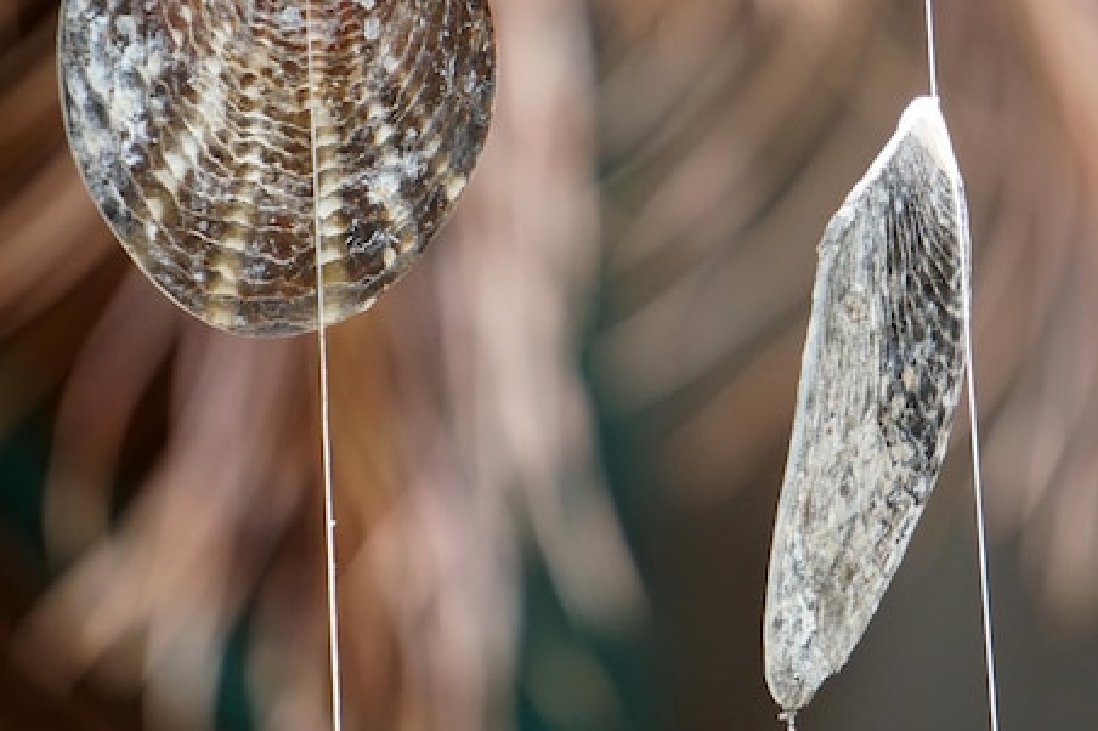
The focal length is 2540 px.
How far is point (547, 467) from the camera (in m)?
0.31
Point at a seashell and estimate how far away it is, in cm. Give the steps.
Position in the image: (868, 404)
Endpoints: (795, 724), (936, 98)
Apparent span = √((936 − 795)² + (724 − 98)²) = 642 px
Actual span ≈ 8.3 cm
Distance = focal length × actual span / apparent span = 2540 × 8.3 / 642 = 32.8 cm
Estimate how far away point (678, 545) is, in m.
0.32
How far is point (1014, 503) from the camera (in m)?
0.35
